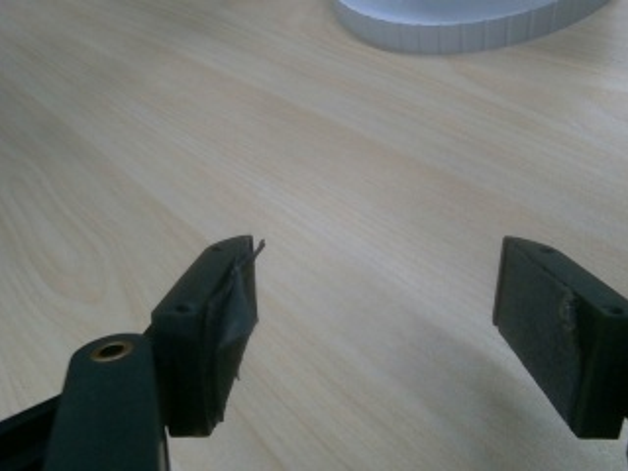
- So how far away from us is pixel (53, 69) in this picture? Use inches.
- 12.4in
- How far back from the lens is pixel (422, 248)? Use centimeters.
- 15.5cm
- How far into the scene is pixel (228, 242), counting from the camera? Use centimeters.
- 9.6cm
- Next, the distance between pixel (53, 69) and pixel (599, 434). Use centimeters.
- 37.4cm
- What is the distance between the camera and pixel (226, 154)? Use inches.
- 8.4in
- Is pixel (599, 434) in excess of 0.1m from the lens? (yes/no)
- no
